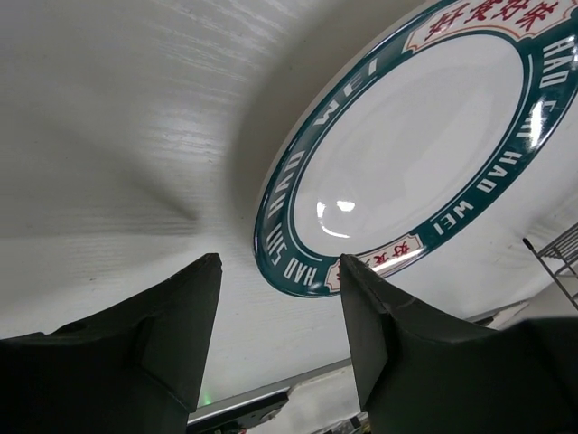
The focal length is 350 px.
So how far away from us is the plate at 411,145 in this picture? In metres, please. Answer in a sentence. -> Seen from the camera, the plate at 411,145 lies at a depth of 0.17 m.
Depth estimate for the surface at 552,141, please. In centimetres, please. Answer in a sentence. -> From where the picture was taken, the surface at 552,141 is about 25 cm away.
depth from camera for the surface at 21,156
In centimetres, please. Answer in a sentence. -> Along the camera's viewing axis, the surface at 21,156 is 10 cm out.
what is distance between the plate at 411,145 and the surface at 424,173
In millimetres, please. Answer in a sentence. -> The distance separating the plate at 411,145 and the surface at 424,173 is roughly 30 mm.
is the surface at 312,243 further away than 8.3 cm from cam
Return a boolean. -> true
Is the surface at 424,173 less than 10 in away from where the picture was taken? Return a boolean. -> true
